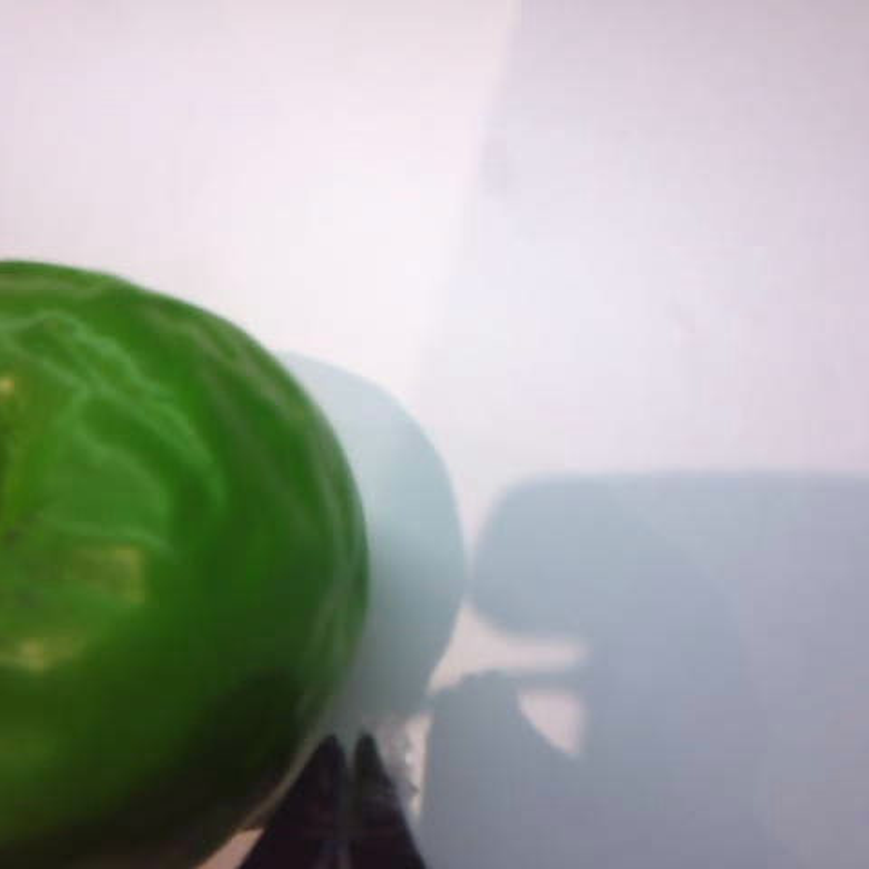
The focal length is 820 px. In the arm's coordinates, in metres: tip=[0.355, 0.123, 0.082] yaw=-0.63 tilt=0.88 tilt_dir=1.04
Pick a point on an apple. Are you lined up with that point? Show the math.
Apple: pixel (104, 592)
Where the gripper would land if lowered straight down: (410, 739)
Error right in the image ≈ -0.021 m
Error up in the image ≈ 0.015 m
Image right, in the arm's axes = (cos(yaw), sin(yaw)) = (cos(-0.63), sin(-0.63)) = (0.808, -0.589)
Image up, in the arm's axes = (-sin(yaw), cos(yaw)) = (0.589, 0.808)
Move = error right * image right + error up * image up = -0.021 * (0.808, -0.589) + 0.015 * (0.589, 0.808) = (-0.008, 0.024) m
Target = tip + move = (0.355, 0.123) + (-0.008, 0.024) = (0.347, 0.147) m
Distance to move = sqrt((-0.008)^2 + 0.024^2) = 0.025 m
Lined up (within 0.02 m)? 0.025 >= 0.02, so no
